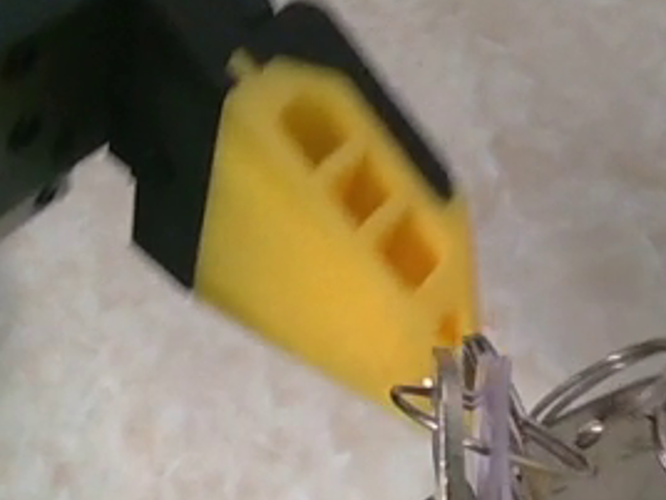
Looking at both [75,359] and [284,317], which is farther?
[75,359]

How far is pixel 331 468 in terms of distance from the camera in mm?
406

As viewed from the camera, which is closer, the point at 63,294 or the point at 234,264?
the point at 234,264

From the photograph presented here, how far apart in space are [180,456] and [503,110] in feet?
0.731

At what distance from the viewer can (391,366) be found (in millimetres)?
157

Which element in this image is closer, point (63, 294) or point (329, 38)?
point (329, 38)

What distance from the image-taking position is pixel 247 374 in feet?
1.468

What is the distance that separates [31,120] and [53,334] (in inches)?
14.50

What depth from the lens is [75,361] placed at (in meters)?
0.486

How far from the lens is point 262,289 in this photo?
169mm

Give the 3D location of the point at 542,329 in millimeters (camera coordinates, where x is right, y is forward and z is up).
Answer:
(89, 406, -34)

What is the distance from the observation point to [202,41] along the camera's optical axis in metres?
0.145

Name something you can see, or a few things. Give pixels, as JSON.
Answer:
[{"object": "keyring", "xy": [662, 483]}]

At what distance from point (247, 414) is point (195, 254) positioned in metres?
0.268

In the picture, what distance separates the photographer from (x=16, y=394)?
0.488 metres

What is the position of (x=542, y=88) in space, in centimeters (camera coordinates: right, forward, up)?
(10.5, 47.9, 8.0)

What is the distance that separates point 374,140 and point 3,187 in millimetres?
56

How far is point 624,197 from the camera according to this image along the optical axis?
42.7 centimetres
